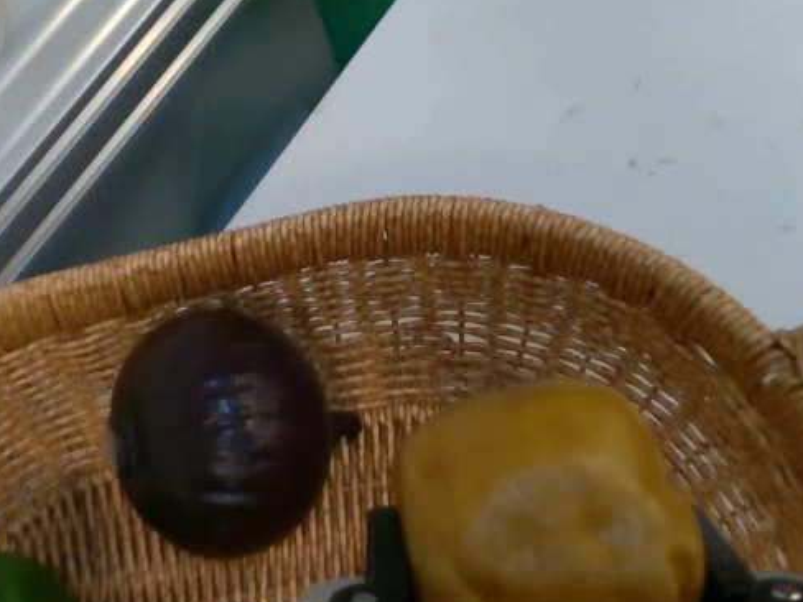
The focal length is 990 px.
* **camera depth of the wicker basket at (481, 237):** 0.325 meters.
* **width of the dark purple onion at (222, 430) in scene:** 0.076 meters.
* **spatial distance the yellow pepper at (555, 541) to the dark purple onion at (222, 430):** 0.162 meters.
